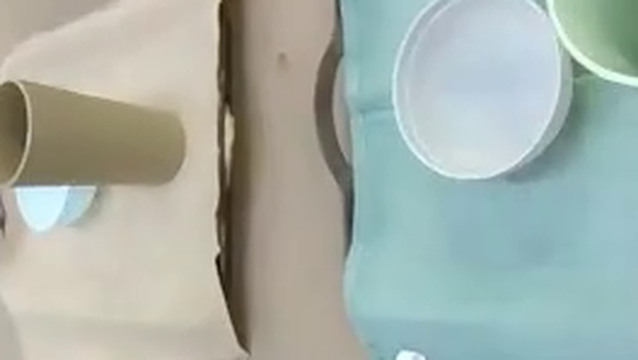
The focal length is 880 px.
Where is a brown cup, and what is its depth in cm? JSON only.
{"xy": [44, 134], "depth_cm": 64.4}
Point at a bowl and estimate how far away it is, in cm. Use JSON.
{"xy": [484, 76], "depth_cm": 51.1}
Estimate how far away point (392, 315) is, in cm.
55.8
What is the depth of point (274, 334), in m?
0.682
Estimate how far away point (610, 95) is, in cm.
46.3
